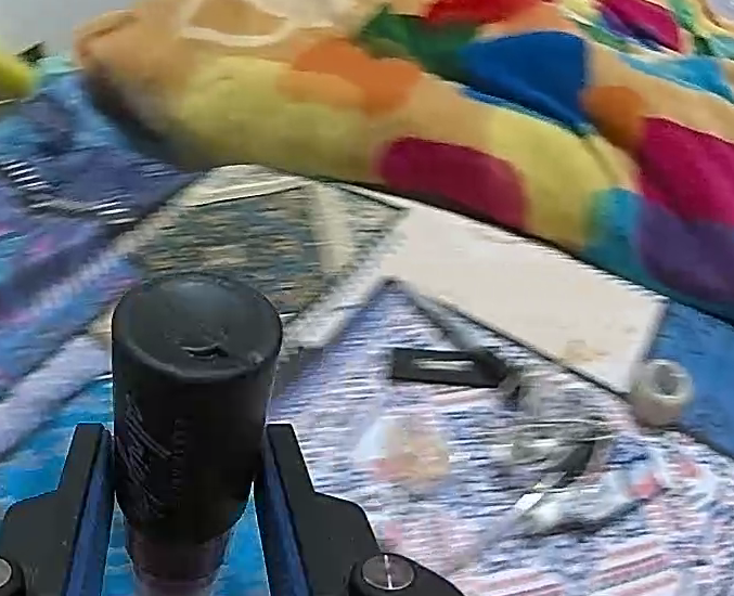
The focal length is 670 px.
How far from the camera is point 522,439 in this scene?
40.0 centimetres

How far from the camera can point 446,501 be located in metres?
0.370

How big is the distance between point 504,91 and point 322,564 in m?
0.613

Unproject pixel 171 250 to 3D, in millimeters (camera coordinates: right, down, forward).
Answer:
(-157, -38, 522)

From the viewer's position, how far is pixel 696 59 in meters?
0.637

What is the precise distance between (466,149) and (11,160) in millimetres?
440

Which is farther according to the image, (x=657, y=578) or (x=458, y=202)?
(x=458, y=202)

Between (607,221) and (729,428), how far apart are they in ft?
0.682

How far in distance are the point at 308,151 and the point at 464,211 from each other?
157 mm

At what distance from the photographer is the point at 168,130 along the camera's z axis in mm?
697

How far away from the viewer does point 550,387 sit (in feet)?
1.407

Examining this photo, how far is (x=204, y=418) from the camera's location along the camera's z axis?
9.2 centimetres

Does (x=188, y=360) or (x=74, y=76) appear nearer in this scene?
(x=188, y=360)

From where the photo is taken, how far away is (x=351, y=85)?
62.1cm

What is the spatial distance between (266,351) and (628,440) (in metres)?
0.366

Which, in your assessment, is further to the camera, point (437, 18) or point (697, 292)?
point (437, 18)

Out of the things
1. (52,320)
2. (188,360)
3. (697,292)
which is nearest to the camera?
(188,360)

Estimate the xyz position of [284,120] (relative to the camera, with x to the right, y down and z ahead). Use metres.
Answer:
(-0.075, -0.170, 0.627)

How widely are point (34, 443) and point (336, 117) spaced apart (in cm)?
39.3

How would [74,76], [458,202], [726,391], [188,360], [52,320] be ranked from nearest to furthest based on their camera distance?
[188,360]
[726,391]
[52,320]
[458,202]
[74,76]

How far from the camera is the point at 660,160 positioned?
1.759ft

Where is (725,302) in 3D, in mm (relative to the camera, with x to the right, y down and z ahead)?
(303, 5, 499)

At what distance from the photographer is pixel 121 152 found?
24.77 inches
